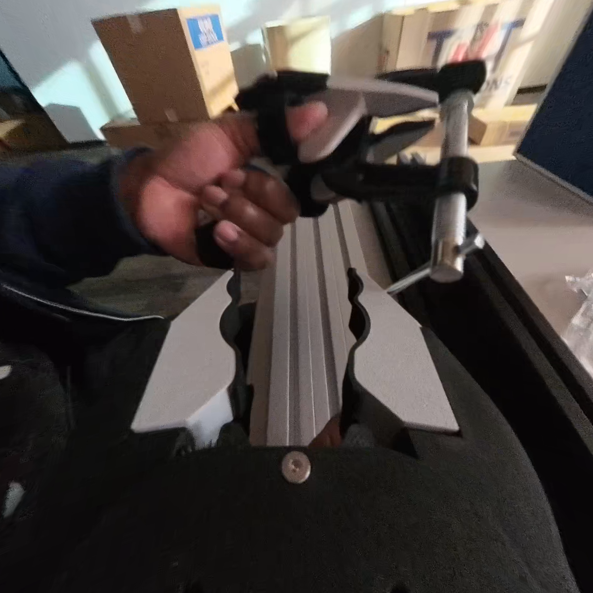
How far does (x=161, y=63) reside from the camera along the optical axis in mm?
1519

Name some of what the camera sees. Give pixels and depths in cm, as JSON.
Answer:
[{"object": "grey aluminium rail", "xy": [301, 353], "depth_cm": 21.7}, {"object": "dark blue box", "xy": [565, 96], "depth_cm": 35.1}]

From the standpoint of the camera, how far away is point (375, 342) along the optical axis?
8.7 centimetres

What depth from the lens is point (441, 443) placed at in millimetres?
59

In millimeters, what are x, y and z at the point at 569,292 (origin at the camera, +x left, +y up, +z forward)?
(-282, 4, 257)

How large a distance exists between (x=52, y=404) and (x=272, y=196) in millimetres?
249

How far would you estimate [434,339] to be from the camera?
0.289 feet

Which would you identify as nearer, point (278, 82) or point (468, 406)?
point (468, 406)

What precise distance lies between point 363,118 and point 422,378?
0.509ft

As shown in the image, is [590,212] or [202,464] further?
[590,212]

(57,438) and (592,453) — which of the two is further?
(57,438)

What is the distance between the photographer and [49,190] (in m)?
0.187

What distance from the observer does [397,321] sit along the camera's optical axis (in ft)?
0.314

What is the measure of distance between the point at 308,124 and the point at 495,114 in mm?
2592

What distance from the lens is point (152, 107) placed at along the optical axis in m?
1.717

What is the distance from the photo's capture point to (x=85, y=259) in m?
0.210

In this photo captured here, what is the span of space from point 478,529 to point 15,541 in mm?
262

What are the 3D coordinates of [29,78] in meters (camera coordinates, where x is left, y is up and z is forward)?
(2.772, 2.260, 2.580)
